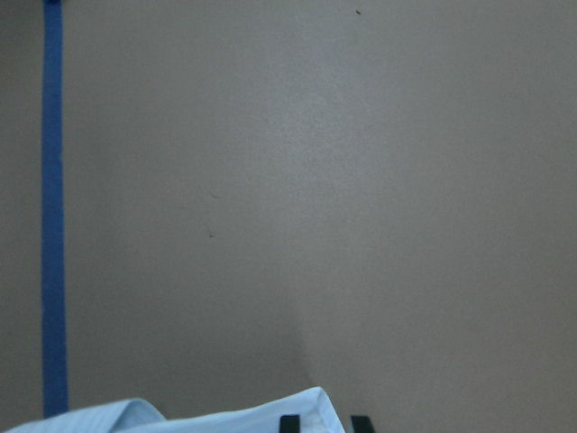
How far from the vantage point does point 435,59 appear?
26.7cm

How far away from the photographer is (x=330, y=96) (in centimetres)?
24.9

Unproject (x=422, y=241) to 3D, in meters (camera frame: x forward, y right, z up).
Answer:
(0.223, 0.071, -0.014)

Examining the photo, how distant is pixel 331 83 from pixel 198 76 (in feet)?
0.258

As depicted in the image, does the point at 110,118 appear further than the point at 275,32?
No

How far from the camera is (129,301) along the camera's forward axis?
0.196 metres

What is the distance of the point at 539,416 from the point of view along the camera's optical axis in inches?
7.81

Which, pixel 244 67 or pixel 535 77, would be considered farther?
pixel 535 77

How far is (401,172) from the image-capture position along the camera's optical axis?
0.774ft

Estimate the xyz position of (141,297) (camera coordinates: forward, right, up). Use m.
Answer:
(0.197, -0.070, -0.039)

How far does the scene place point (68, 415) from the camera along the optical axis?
0.168 meters

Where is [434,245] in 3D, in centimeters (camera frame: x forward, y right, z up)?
(22.3, 7.7, -1.6)

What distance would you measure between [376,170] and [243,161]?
7.4 centimetres

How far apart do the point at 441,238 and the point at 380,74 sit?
108mm

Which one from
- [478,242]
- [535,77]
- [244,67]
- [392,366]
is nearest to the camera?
[392,366]

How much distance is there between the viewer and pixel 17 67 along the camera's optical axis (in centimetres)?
23.2

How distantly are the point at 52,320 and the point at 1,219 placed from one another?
58 millimetres

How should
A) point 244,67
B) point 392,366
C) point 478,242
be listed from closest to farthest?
1. point 392,366
2. point 478,242
3. point 244,67

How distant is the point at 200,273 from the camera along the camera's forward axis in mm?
204

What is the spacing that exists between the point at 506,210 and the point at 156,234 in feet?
0.627

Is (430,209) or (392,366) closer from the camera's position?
(392,366)

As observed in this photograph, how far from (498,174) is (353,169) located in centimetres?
8.6

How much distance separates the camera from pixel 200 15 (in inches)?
10.18
